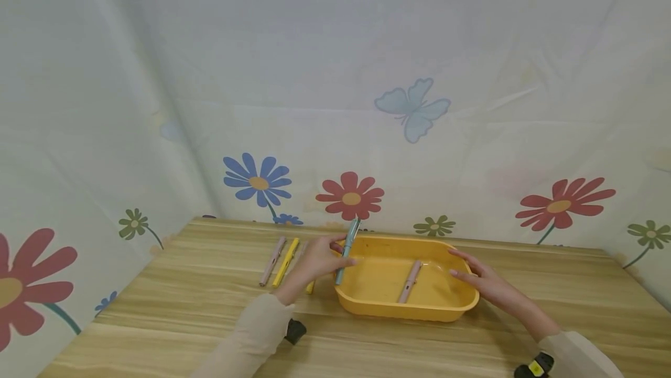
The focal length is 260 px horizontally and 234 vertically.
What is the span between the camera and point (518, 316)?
373mm

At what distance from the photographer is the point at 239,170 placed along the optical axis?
0.550 m

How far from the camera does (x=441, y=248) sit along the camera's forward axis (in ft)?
1.661

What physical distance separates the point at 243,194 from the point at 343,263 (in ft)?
1.049

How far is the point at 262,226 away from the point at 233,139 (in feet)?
0.856

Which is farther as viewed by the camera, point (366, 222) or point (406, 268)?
point (366, 222)

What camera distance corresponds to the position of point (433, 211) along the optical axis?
0.581m

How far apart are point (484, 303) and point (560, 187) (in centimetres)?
28.7

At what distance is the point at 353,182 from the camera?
546mm

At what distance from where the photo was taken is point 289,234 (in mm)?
617

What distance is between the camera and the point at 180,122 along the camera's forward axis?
0.503 m

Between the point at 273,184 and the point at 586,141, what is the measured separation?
585 mm

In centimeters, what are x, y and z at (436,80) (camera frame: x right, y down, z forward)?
(15.0, -19.1, 40.4)

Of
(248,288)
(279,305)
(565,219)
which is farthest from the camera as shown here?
(565,219)

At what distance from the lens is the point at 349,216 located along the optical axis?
610 millimetres

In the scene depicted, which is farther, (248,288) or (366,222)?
(366,222)

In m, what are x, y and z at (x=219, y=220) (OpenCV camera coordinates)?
(-0.327, 0.089, 0.686)

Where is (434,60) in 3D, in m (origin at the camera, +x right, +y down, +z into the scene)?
(0.139, -0.215, 0.384)

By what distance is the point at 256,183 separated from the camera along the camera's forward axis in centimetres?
56.6

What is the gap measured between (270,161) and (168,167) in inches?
9.32

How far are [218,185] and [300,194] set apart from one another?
0.194m

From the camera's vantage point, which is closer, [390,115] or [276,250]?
[390,115]

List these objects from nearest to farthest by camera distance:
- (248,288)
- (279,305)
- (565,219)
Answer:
(279,305), (248,288), (565,219)
